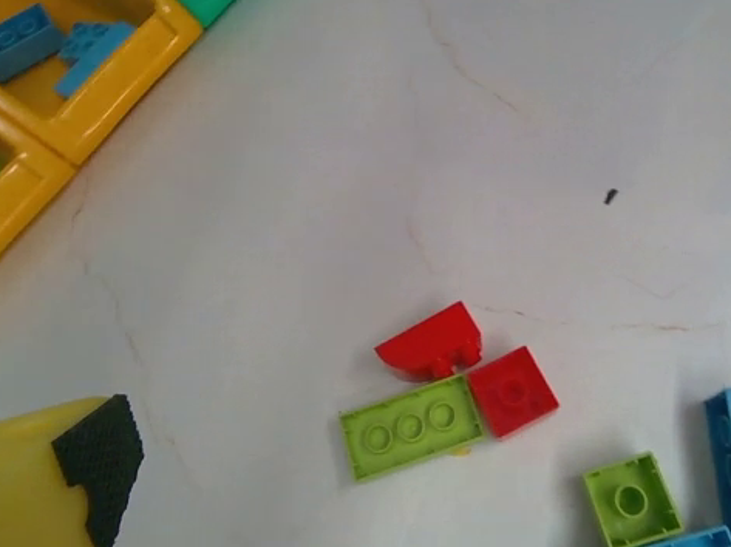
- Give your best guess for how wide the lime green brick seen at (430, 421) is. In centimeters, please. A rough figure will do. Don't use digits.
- three centimetres
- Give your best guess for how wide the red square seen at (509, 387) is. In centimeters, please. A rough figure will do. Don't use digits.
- three centimetres
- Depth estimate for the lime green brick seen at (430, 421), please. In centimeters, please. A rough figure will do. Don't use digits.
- twenty-eight centimetres
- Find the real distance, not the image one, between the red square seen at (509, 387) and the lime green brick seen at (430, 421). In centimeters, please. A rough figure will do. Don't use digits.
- four centimetres
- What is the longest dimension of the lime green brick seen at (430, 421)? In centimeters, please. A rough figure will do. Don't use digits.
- six centimetres
